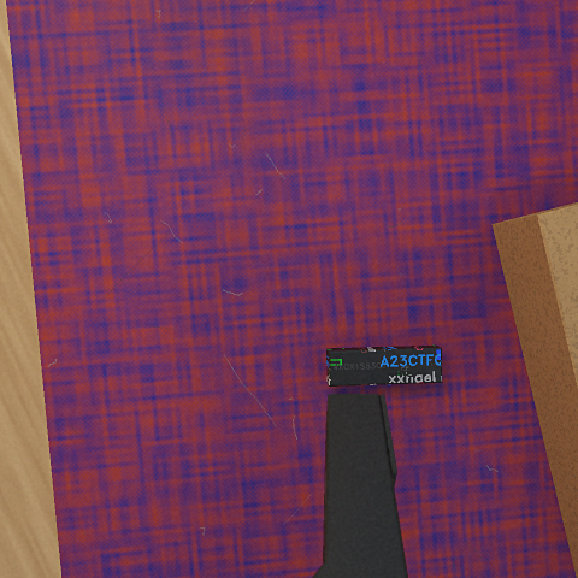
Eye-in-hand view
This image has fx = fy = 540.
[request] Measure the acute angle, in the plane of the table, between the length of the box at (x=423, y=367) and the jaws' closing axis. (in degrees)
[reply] Roughly 1°
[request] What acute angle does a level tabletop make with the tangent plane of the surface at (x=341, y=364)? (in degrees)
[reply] Roughly 0°
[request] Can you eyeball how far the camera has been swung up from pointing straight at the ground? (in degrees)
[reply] Roughly 3°
